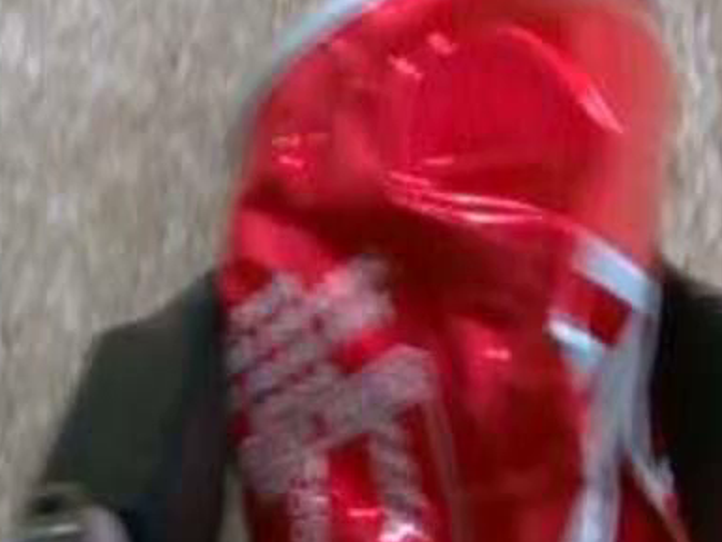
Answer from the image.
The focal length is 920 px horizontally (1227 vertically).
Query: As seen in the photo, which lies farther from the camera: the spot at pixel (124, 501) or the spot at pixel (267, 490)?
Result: Depth comparison of the spot at pixel (124, 501) and the spot at pixel (267, 490): the farther is the spot at pixel (267, 490).
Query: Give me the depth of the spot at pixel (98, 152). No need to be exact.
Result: From the lens, the spot at pixel (98, 152) is about 147 mm away.
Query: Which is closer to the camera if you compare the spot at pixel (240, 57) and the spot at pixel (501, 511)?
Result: In the comparison between the spot at pixel (240, 57) and the spot at pixel (501, 511), the closer to the camera is the spot at pixel (501, 511).
